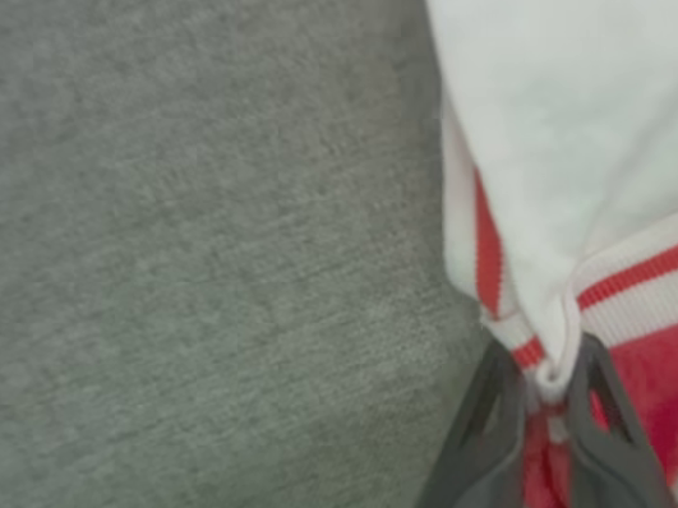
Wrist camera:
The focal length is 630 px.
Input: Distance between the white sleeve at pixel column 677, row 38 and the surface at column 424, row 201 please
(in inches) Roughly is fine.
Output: Approx. 2 inches
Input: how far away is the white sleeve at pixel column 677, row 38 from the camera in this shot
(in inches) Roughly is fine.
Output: Approx. 3 inches
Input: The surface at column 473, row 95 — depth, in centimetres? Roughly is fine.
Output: Approx. 9 centimetres
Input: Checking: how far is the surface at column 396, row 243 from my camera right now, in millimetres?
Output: Approx. 103 millimetres
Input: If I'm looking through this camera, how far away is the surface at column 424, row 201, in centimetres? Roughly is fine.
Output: Approx. 10 centimetres
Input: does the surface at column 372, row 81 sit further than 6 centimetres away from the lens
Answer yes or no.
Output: Yes
